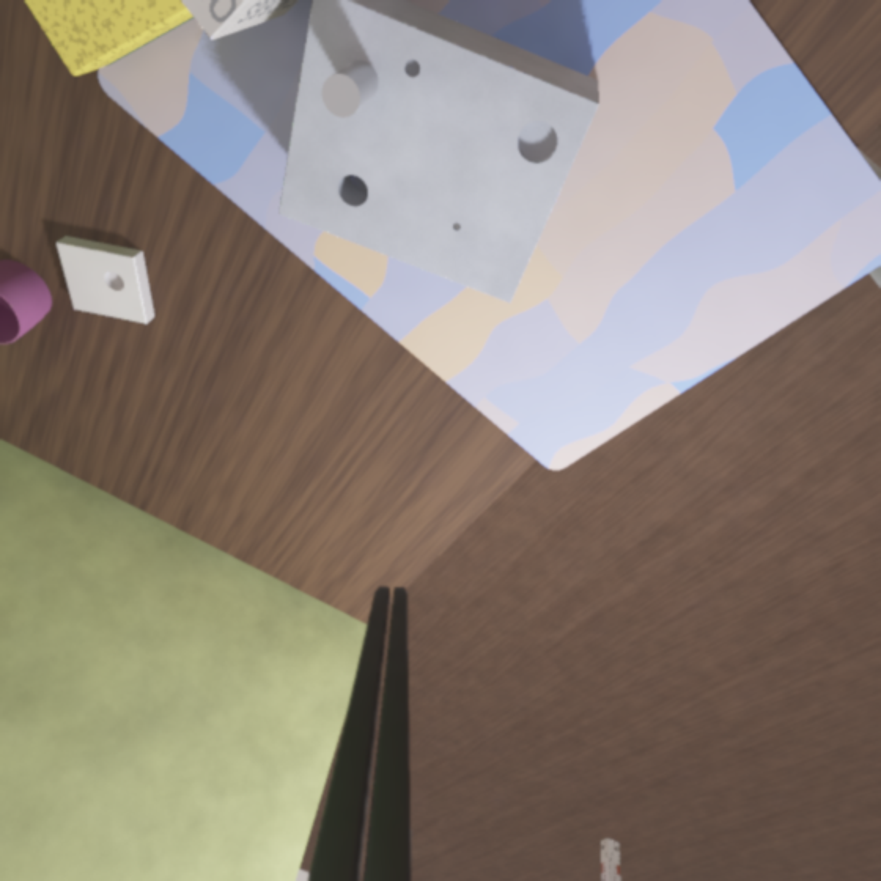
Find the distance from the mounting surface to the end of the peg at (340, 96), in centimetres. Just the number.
3.6
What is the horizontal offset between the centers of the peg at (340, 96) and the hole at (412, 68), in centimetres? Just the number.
2.8
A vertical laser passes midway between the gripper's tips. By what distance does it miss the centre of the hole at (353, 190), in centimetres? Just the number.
9.0
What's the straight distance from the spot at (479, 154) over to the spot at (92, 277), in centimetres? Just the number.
32.6
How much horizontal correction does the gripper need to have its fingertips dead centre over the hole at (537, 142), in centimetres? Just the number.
2.4
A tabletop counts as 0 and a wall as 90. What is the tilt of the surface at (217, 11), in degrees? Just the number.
0
